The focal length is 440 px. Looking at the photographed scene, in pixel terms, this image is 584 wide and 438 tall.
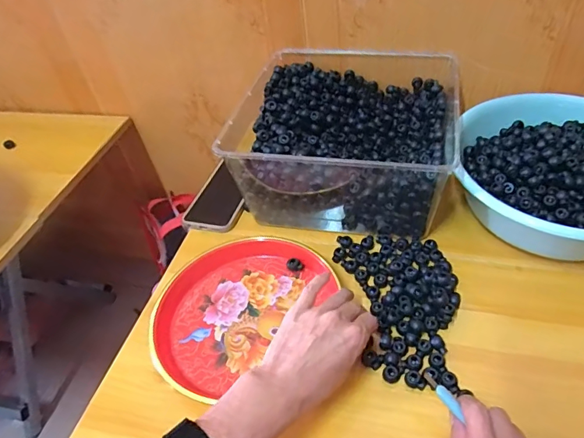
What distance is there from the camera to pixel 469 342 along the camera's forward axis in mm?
474

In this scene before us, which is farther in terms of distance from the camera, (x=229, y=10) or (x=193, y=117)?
(x=193, y=117)

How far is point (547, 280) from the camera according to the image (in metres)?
0.506

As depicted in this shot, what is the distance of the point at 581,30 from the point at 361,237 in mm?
401

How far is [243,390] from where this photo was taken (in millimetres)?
372

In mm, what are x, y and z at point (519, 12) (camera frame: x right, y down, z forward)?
(303, -275, 559)

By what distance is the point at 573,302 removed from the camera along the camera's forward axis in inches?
18.86

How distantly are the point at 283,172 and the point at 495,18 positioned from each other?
0.360 meters

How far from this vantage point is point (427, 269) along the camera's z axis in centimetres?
52.8

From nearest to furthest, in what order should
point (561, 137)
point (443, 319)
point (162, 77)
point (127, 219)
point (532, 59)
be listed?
point (443, 319)
point (561, 137)
point (532, 59)
point (162, 77)
point (127, 219)

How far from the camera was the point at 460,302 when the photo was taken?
0.507 m

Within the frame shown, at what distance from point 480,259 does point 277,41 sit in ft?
1.462

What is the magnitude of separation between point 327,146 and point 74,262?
1.018 metres

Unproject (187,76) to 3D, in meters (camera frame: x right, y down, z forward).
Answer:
(-0.183, -0.253, 0.792)

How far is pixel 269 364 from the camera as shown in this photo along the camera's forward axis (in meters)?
0.393

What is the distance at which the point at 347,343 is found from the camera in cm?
40.2

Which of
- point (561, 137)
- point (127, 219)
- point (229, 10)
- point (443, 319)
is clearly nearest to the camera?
point (443, 319)

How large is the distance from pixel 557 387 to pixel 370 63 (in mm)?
505

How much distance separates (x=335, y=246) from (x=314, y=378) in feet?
0.740

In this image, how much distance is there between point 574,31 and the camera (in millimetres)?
555

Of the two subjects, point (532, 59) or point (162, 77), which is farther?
point (162, 77)

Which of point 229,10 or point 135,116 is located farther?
point 135,116

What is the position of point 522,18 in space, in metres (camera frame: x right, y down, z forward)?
(0.310, -0.270, 0.564)
